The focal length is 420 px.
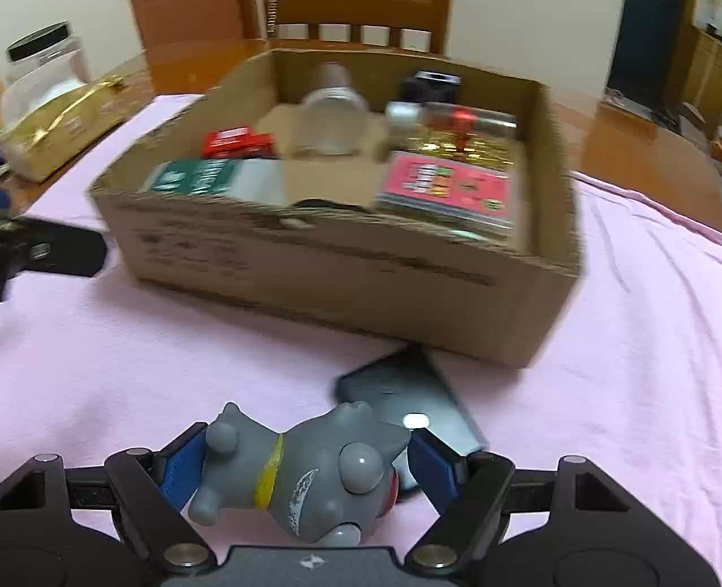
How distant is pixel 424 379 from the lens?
0.201m

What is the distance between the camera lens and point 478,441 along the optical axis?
182 mm

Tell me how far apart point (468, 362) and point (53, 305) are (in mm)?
273

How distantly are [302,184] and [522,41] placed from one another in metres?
1.912

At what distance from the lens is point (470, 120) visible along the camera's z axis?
27.6 cm

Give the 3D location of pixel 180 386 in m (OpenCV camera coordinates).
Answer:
(-0.095, 0.048, 0.203)

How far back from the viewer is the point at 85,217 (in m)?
0.297

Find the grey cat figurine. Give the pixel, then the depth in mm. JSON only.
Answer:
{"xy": [303, 474], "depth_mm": 116}

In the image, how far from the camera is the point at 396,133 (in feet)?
0.965

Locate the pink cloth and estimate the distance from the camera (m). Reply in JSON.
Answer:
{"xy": [100, 378], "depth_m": 0.204}

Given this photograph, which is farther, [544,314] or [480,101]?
[480,101]

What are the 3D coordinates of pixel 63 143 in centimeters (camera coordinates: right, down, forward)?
(-31.1, -17.3, 35.0)

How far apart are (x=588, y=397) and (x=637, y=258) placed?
0.140 m

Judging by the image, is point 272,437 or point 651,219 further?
point 651,219

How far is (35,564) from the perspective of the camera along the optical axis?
0.122 ft

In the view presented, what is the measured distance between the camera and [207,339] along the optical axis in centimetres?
22.2

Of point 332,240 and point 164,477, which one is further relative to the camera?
point 332,240

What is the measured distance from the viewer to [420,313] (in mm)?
197

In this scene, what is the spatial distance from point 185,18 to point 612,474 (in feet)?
6.681
